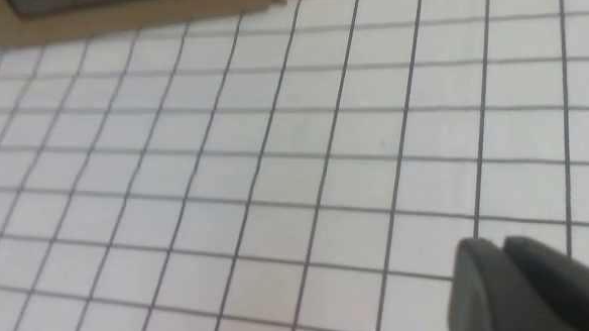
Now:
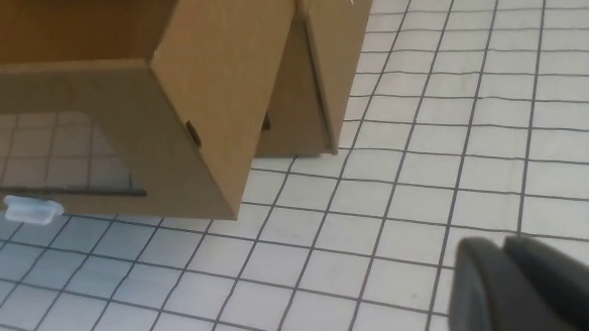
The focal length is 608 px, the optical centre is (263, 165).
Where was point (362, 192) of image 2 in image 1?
[318, 42]
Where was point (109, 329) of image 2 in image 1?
[78, 224]
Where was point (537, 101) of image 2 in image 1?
out of view
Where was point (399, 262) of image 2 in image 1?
[364, 112]
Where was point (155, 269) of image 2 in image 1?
[114, 157]
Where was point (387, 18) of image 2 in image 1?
out of view
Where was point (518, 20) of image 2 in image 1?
out of view
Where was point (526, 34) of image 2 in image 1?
out of view
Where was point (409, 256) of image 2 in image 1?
[374, 104]
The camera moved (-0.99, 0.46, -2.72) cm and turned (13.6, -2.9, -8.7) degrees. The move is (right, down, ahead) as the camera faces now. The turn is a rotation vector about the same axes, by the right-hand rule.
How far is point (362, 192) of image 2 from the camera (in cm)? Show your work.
In image 1: (318, 42)
Lens distortion: small
Corrected for the turn = (318, 42) rotated by (-13.6, 2.9, 8.7) degrees = (355, 199)
Shift in x = 355 - 362 = -7 px, too small to triangulate
Estimated depth ≈ 49.6 cm
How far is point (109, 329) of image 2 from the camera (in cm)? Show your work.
In image 1: (78, 224)
Lens distortion: small
Corrected for the turn = (78, 224) rotated by (-13.6, 2.9, 8.7) degrees = (85, 345)
Shift in x = 85 - 109 = -24 px
Pixels from centre = 85 - 263 = -178 px
Depth = (focal length · move right - pixels from centre · move ahead) / shift = (608 · (-0.99) - (-178) · (-2.72)) / (-24) = (-601.92 - 484.16) / (-24) = -1086.08 / (-24) = 45.3 cm
